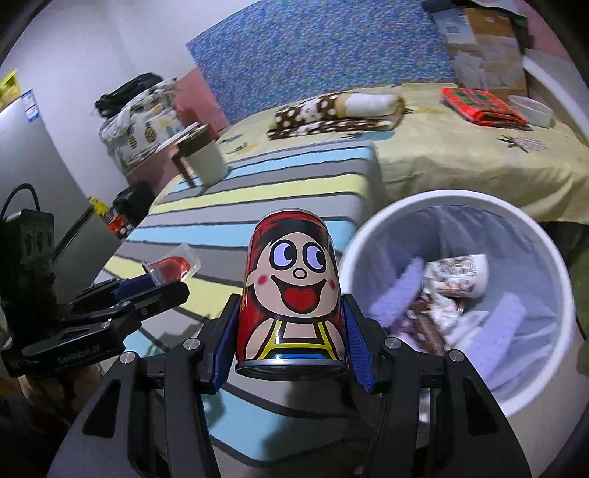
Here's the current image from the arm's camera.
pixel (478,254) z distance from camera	21 centimeters
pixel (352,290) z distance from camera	18 centimeters
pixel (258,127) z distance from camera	111 centimeters
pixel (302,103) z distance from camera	73 centimeters
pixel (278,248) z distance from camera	11 centimeters
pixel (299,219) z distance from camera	12 centimeters
